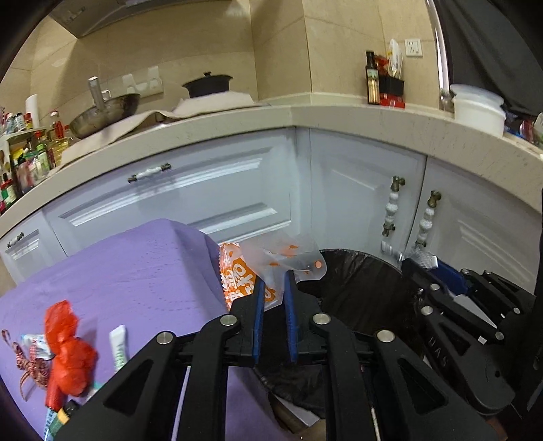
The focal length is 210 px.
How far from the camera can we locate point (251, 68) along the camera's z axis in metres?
0.863

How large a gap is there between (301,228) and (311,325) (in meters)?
0.676

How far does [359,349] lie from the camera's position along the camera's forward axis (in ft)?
0.212

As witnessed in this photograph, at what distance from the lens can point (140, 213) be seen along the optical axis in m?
0.478

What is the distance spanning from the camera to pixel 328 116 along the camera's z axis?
394 mm

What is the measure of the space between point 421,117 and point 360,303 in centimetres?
32.8

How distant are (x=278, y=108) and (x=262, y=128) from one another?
74 millimetres

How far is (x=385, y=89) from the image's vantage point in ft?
1.877

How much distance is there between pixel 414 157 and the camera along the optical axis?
0.266m

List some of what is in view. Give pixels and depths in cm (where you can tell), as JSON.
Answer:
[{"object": "small white tube", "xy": [117, 345], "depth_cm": 13.5}, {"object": "beige countertop", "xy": [305, 118], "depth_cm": 47.1}, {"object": "red-white ribbon", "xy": [29, 363]}, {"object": "black pot", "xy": [208, 83], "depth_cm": 58.9}, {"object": "wok", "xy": [101, 115]}, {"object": "white container", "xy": [479, 107]}]

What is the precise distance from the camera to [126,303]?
0.193 meters

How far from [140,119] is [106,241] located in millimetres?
326

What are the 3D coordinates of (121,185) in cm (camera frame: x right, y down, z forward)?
(-39.0, -10.9, 41.9)

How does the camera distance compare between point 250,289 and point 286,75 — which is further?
point 286,75

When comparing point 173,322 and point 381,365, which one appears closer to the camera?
point 381,365

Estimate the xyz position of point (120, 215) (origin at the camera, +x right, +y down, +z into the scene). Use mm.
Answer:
(-417, -33, 451)

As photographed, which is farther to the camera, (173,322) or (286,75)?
(286,75)

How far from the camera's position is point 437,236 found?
0.270m
